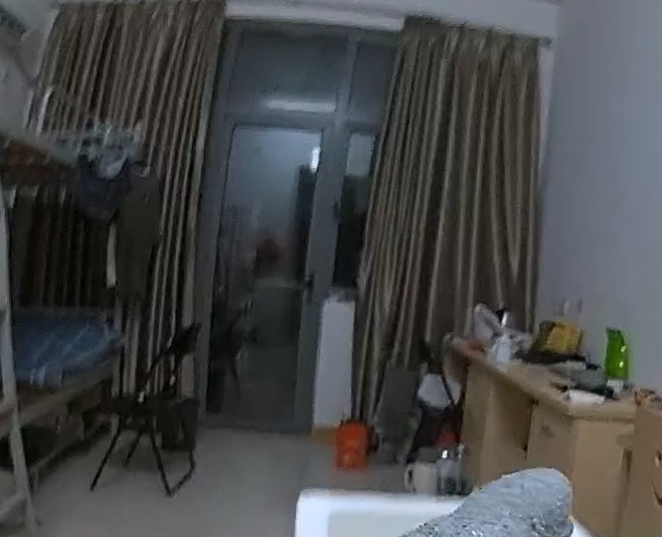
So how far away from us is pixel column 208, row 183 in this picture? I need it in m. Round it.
Roughly 3.86 metres.
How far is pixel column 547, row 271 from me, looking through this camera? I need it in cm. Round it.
Roughly 353 centimetres.
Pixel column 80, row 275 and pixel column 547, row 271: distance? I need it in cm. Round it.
Roughly 285 centimetres.
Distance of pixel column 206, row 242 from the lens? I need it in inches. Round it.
Roughly 152 inches.
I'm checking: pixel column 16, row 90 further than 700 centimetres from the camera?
Nope.
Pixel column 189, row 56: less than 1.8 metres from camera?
Nope.
